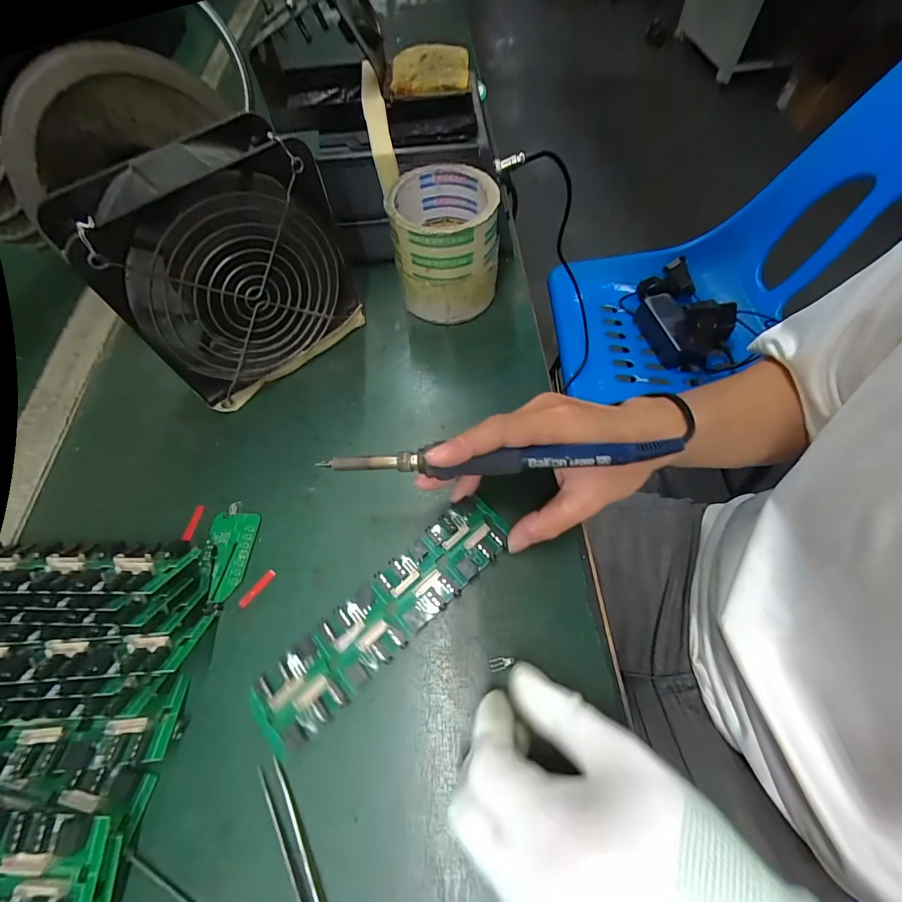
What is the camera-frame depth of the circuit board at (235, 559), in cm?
27.0
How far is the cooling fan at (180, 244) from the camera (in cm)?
29.1
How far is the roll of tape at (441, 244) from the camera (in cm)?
34.3
